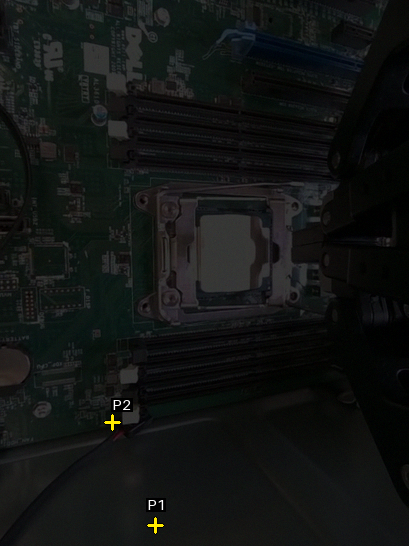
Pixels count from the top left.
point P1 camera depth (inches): 4.7
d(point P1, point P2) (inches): 2.7
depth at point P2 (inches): 7.0
